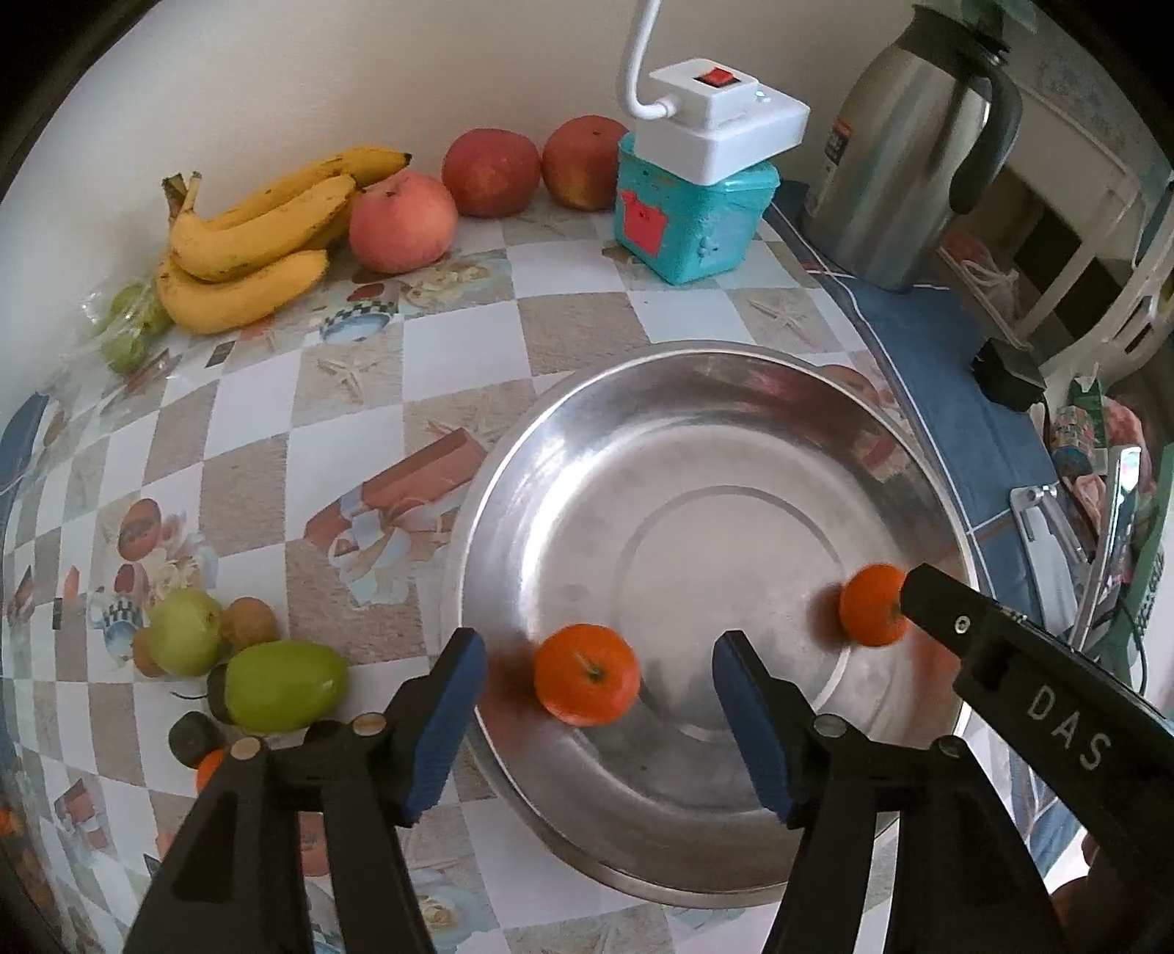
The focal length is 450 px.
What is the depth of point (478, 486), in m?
0.160
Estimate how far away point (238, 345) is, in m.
0.218
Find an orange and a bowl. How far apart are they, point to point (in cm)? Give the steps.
Orange: at (585, 671), depth ≈ 14.2 cm
Bowl: at (687, 492), depth ≈ 19.9 cm
Gap in the image plane ≈ 7.6 cm
Depth gap = 19.9 - 14.2 = 5.7 cm
Total distance = sqrt(gap in the image plane^2 + depth gap^2) = sqrt(7.6^2 + 5.7^2) = 9.5 cm
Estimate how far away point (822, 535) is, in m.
0.197
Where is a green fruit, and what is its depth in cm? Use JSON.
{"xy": [279, 687], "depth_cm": 12.8}
